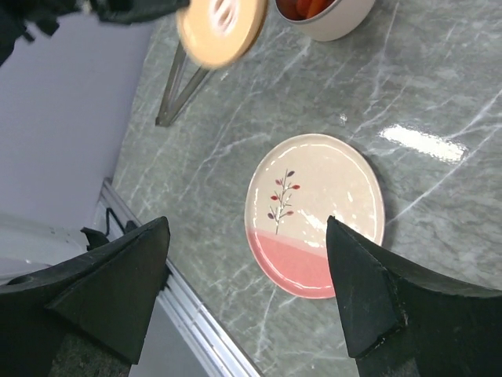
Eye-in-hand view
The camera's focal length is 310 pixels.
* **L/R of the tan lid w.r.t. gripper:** left
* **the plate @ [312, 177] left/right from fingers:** 7.6 centimeters to the right
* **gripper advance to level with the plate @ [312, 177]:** 18.6 centimeters
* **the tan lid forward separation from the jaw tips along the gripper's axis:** 20.5 centimeters
